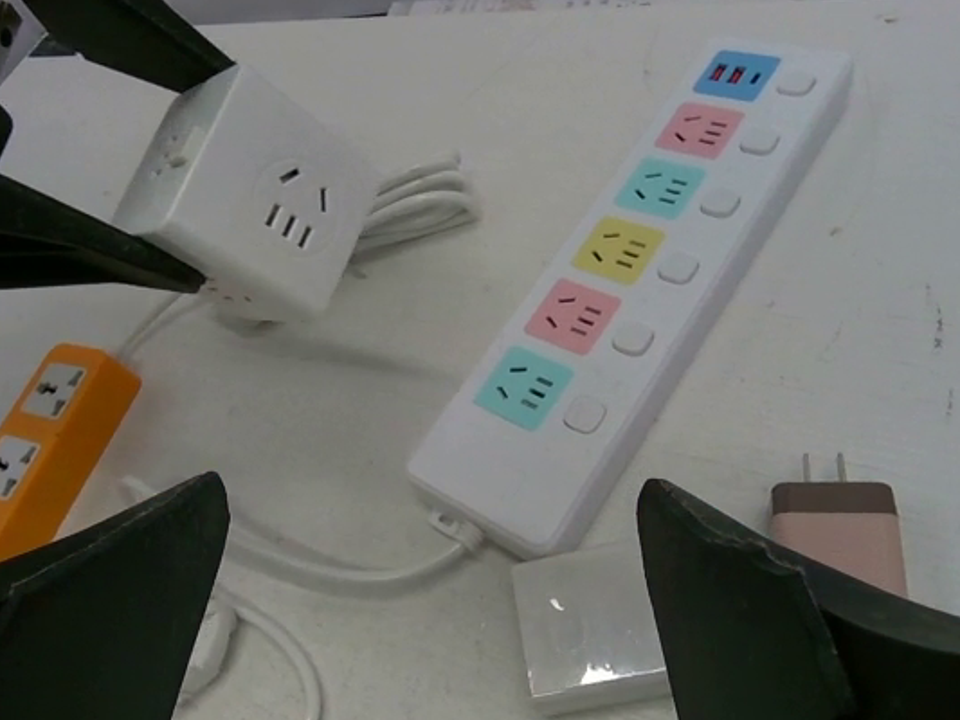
Pulling a string tight with the brown plug at (838, 524) as the anchor and the small white charger at (595, 632) as the far end, which way does it stretch in the image, left or right?
Left
Someone sees this photo directly on a screen. Which half, right or left, should they look at to find the brown plug at (838, 524)?
Right
